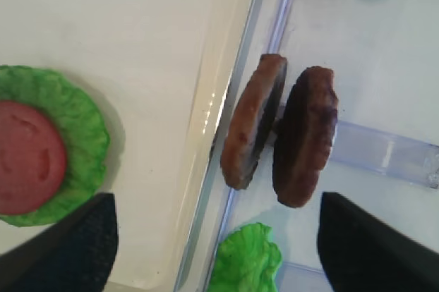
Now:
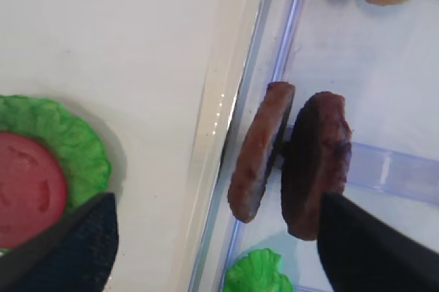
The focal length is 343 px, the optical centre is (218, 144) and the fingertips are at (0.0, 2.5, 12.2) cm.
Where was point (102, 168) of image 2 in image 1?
[101, 139]
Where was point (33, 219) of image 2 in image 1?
[33, 187]
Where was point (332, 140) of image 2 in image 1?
[319, 106]
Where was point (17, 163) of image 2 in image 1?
[19, 131]
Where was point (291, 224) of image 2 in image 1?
[280, 192]
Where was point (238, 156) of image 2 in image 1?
[230, 122]
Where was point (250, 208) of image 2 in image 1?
[241, 172]
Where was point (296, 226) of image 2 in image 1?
[284, 193]
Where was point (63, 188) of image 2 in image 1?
[63, 157]
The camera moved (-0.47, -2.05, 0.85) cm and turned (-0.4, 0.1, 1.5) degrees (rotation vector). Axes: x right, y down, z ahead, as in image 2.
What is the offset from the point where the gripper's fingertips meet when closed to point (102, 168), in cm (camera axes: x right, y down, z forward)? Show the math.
Match in image 1: (101, 139)
Lens distortion: small
With the camera's turn undone = (101, 139) rotated by (0.4, -0.1, -1.5) degrees = (100, 140)
Parallax in y = 140 - 168 = -28 px
Pixels from centre = 140 - 144 = -4 px
Depth = (focal length * move down - pixels from centre * move ahead) / parallax = (343 * (-2.05) - (-4) * 0.85) / (-28) = (-703.15 - (-3.4)) / (-28) = -699.75 / (-28) = 25.0 cm
Right of the camera = (x - centre x) * depth / focal length = (102 - 218) * 25.0 / 343 = -8.5 cm
Down from the camera = (y - centre y) * depth / focal length = (168 - 144) * 25.0 / 343 = 1.7 cm
From the fingertips = (right, down, depth) - fingertips = (-8.5, 1.7, 25.0) - (0.0, 2.5, 12.2) = (-8.5, -0.8, 12.8) cm
Between the fingers? no
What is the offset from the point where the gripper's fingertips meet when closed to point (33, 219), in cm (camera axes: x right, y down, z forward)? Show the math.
Match in image 1: (33, 187)
Lens distortion: small
With the camera's turn undone = (33, 187) rotated by (0.4, -0.1, -1.5) degrees = (34, 189)
Parallax in y = 189 - 219 = -30 px
Pixels from centre = 189 - 144 = 45 px
Depth = (focal length * move down - pixels from centre * move ahead) / parallax = (343 * (-2.05) - 45 * 0.85) / (-30) = (-703.15 - 38.25) / (-30) = -741.4 / (-30) = 24.7 cm
Right of the camera = (x - centre x) * depth / focal length = (33 - 218) * 24.7 / 343 = -13.3 cm
Down from the camera = (y - centre y) * depth / focal length = (219 - 144) * 24.7 / 343 = 5.4 cm
From the fingertips = (right, down, depth) - fingertips = (-13.3, 5.4, 24.7) - (0.0, 2.5, 12.2) = (-13.3, 2.9, 12.5) cm
Between the fingers? no
